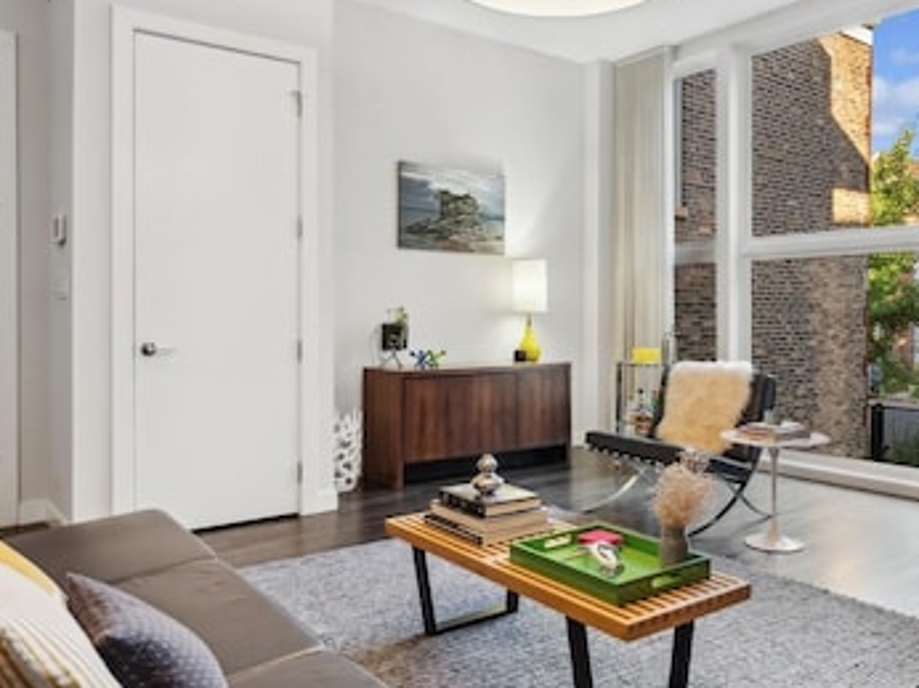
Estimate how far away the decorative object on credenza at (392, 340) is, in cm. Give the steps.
Edges: (395, 307), (392, 364)
Physical size ~ 37.9 cm
Apparent size = sqrt((395 - 392)**2 + (364 - 307)**2) = 57 px
Focal length ~ 820 px
Distance from the camera = focal length * physical size / apparent size = 820 * 37.9 / 57 = 545.2 cm
